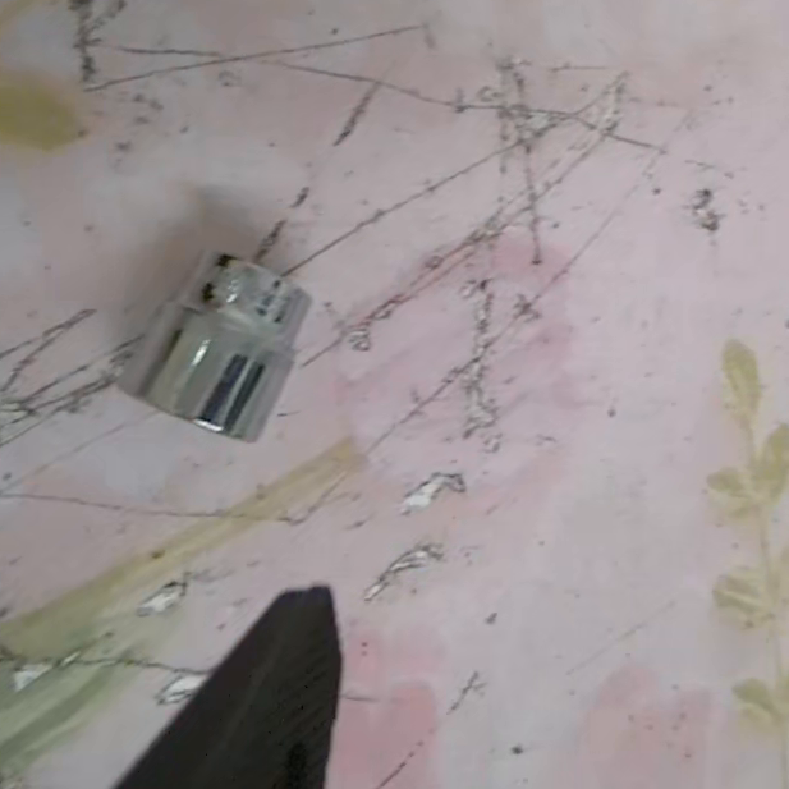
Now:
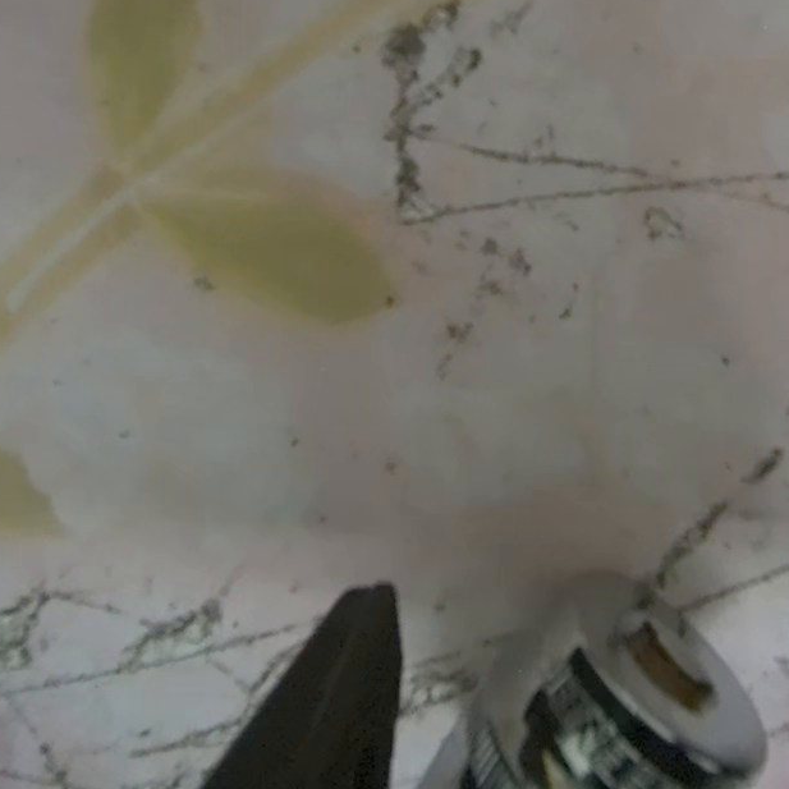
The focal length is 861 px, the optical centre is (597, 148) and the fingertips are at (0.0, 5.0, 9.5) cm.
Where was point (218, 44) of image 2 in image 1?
out of view
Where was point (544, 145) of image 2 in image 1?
[163, 44]
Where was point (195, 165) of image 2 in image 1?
out of view
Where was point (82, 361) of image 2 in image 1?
out of view
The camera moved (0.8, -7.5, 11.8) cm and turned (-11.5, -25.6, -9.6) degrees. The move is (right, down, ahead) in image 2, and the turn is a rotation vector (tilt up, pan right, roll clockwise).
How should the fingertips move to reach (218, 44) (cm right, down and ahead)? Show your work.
Match in image 1: out of view, so can't triangulate
Depth by eye ≈ 9.8 cm
Right of the camera = (x - centre x) * depth / focal length = (218 - 597) * 9.8 / 861 = -4.3 cm
Down from the camera = (y - centre y) * depth / focal length = (44 - 148) * 9.8 / 861 = -1.2 cm
Offset = (right, down, depth) - fingertips = (-4.3, -1.2, 9.8) - (0.0, 5.0, 9.5) = (-4.3, -6.2, 0.3) cm
Between the fingers? no
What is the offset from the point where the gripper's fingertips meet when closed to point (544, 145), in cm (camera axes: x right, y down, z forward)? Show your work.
Match in image 1: (163, 44)
Lens distortion: small
Without the rotation = (163, 44) rotated by (11.5, 25.6, 9.6) degrees = (605, -156)
Parallax in y = -156 - 145 = -301 px
Pixels from centre = -156 - 148 = -304 px
Depth = (focal length * move down - pixels from centre * move ahead) / parallax = (861 * (-7.5) - (-304) * 11.8) / (-301) = (-6457.5 - (-3587.2)) / (-301) = -2870.3 / (-301) = 9.5 cm
Right of the camera = (x - centre x) * depth / focal length = (544 - 597) * 9.5 / 861 = -0.6 cm
Down from the camera = (y - centre y) * depth / focal length = (145 - 148) * 9.5 / 861 = 0.0 cm
Offset = (right, down, depth) - fingertips = (-0.6, 0.0, 9.5) - (0.0, 5.0, 9.5) = (-0.6, -5.0, 0.0) cm
Between the fingers? no
